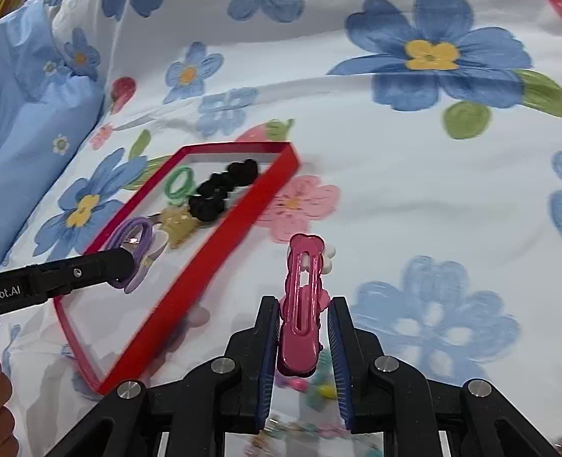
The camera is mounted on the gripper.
- What's the distance from my viewpoint to pixel (302,285) (cm)? Just the number.
= 13.0
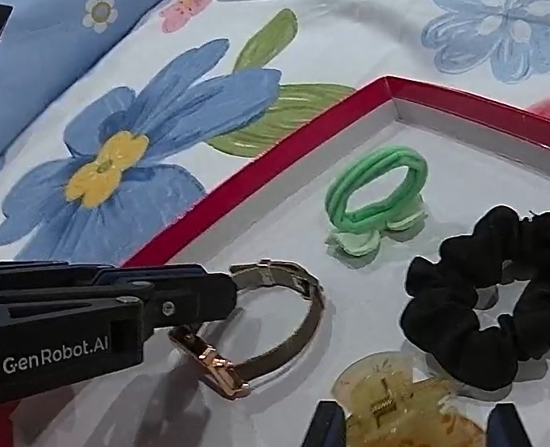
- What's the distance from my viewpoint to pixel (383,326) (cm)? Just the number.
= 16.7
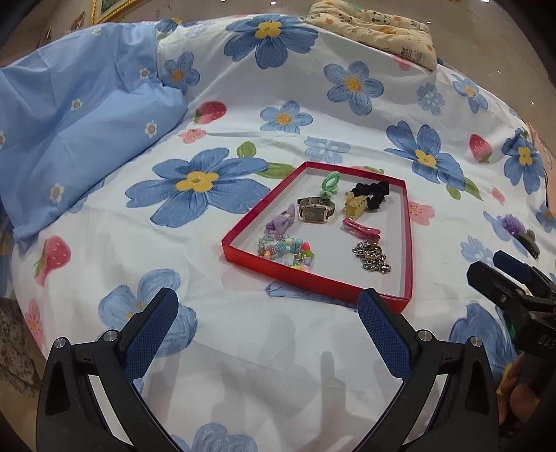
- What's the distance from my viewpoint to pixel (271,259) (cm)? Just the number.
= 24.5
